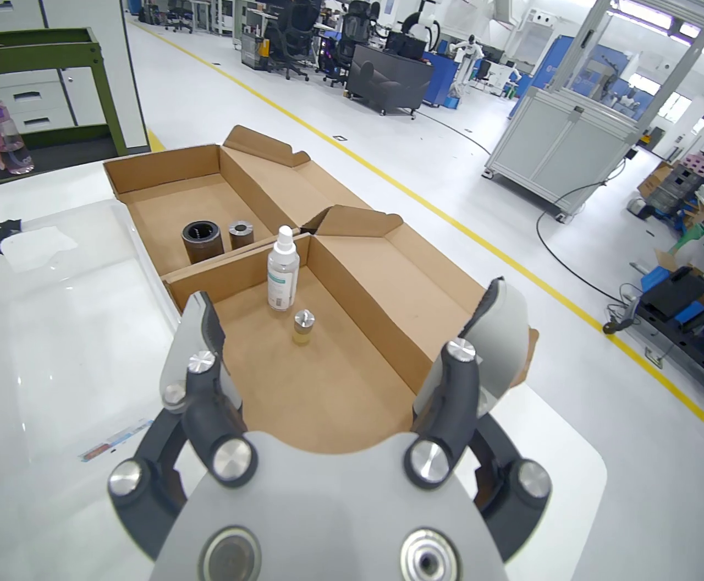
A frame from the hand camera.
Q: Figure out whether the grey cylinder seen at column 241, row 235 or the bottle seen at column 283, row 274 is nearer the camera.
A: The bottle is nearer.
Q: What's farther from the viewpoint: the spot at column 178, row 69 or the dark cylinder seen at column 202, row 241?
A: The spot at column 178, row 69, it's more distant.
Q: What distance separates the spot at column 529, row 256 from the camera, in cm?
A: Close to 185.6 cm.
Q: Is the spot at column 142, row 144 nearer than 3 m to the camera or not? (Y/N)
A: Y
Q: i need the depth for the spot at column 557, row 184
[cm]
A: It's about 229.3 cm away.
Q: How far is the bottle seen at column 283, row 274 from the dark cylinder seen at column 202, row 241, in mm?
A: approx 132 mm
